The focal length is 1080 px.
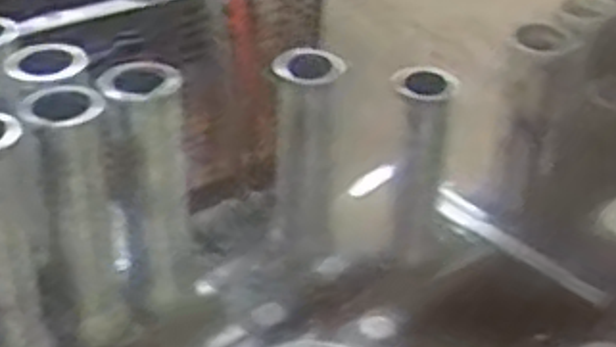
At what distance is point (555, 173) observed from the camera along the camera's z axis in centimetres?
102.1

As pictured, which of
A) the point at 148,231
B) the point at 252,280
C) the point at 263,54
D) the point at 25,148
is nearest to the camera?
the point at 25,148

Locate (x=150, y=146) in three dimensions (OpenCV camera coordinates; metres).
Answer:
(-0.109, -0.019, 0.744)

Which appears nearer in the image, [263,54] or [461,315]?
[461,315]

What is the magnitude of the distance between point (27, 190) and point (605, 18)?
54.9cm

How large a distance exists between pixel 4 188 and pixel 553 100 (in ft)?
1.676

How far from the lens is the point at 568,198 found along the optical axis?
1.041 metres

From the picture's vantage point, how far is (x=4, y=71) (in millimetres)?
754

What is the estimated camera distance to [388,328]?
96.8 centimetres

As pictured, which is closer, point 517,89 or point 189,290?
point 189,290

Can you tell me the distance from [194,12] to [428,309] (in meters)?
1.043

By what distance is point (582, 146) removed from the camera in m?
0.981

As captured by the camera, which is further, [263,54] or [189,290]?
[263,54]

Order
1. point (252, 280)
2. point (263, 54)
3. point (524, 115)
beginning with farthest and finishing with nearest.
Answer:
1. point (263, 54)
2. point (524, 115)
3. point (252, 280)

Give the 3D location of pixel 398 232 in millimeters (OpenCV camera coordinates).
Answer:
(80, 53, 961)

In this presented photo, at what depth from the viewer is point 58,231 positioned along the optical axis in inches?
29.10

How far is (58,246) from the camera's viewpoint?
744mm

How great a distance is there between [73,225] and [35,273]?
42 mm

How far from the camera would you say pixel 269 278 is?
929 mm

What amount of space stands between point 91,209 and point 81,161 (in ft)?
0.137

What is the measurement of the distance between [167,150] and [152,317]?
0.459ft

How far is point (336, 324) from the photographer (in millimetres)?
968

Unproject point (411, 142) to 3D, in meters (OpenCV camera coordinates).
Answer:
(0.089, -0.026, 0.925)
